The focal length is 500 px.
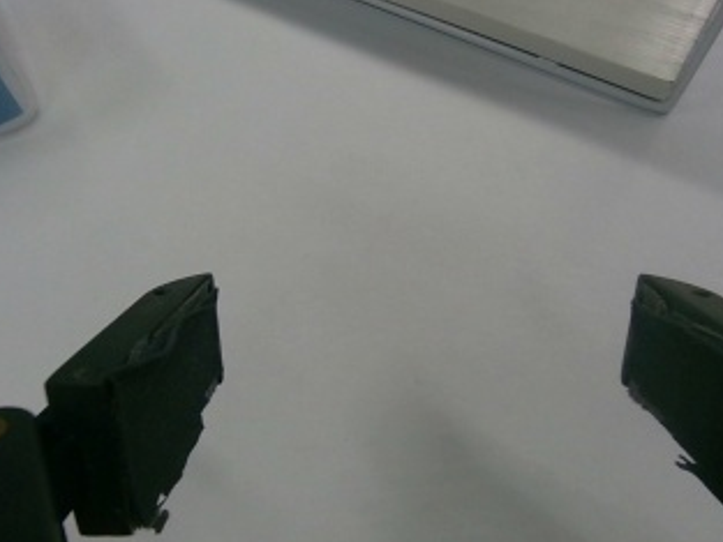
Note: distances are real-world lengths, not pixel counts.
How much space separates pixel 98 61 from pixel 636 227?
25.0 centimetres

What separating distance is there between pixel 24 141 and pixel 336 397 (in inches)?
6.69

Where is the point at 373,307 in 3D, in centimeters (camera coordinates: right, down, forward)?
(0.4, 1.2, 16.6)

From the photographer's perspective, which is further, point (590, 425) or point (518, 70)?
point (518, 70)

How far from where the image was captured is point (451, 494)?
13.3 centimetres

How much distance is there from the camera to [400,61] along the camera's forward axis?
0.810 feet

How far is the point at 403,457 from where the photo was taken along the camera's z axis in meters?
0.14

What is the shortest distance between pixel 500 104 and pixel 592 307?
0.358ft

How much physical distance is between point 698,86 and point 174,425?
0.898 feet

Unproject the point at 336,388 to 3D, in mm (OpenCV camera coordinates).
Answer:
(-7, 35, 150)

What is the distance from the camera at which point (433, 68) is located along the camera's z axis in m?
0.24

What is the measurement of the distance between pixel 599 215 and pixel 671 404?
0.12 metres

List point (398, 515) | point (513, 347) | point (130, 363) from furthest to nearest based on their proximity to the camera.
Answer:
1. point (513, 347)
2. point (398, 515)
3. point (130, 363)

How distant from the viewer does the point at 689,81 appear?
22.0 centimetres

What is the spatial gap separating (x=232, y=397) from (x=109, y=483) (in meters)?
0.08

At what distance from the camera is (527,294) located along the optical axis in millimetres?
169

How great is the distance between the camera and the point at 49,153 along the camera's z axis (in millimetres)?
205

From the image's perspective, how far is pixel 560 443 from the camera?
140 mm

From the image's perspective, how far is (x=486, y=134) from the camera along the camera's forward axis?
0.21 m

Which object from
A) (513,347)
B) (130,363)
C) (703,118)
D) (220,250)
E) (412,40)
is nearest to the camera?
(130,363)

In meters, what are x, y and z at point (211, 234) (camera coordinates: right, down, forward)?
(-0.054, -0.013, 0.183)

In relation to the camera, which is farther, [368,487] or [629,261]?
[629,261]

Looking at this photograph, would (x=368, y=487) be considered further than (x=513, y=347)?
No
